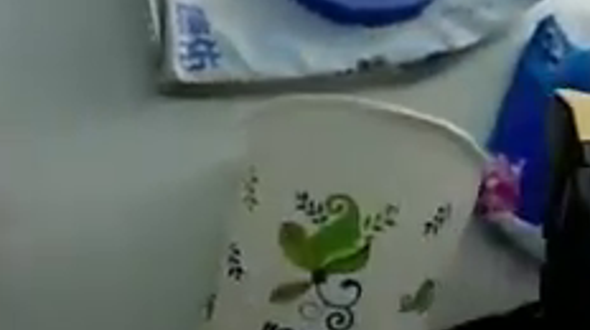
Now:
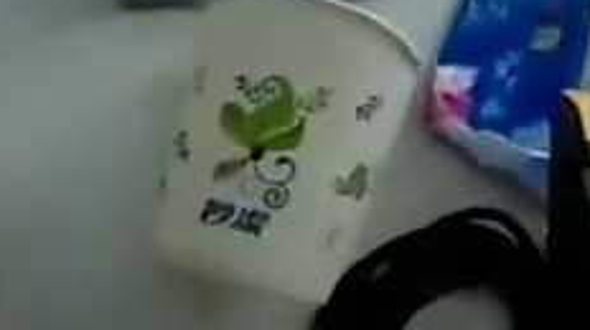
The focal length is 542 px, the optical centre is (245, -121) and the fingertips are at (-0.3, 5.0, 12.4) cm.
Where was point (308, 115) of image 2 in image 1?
[375, 234]
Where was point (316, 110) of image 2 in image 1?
[383, 228]
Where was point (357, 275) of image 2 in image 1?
out of view
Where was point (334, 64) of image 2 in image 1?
[400, 176]
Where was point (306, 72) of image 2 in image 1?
[372, 188]
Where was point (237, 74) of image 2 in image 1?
[298, 192]
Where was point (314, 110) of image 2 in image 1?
[381, 228]
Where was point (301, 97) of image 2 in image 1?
[368, 216]
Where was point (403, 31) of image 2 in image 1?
[467, 131]
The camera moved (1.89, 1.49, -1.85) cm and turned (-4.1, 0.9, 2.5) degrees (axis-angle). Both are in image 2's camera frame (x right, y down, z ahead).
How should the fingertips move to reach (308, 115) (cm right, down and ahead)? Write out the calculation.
Same point in image 1: (375, 234)
Lens distortion: too large to triangulate
Depth by eye ≈ 12.9 cm
Right of the camera ≈ 1.6 cm
Down from the camera ≈ 6.1 cm
From the fingertips = (right, down, depth) − fingertips = (1.6, 6.1, 12.9) − (-0.3, 5.0, 12.4) = (1.9, 1.1, 0.5) cm
Between the fingers? maybe
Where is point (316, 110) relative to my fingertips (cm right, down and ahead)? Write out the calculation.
Same point in image 1: (383, 228)
Lens distortion: too large to triangulate
Depth by eye ≈ 13.0 cm
Right of the camera ≈ 1.8 cm
Down from the camera ≈ 6.0 cm
From the fingertips = (right, down, depth) − fingertips = (1.8, 6.0, 13.0) − (-0.3, 5.0, 12.4) = (2.1, 1.0, 0.6) cm
Between the fingers? maybe
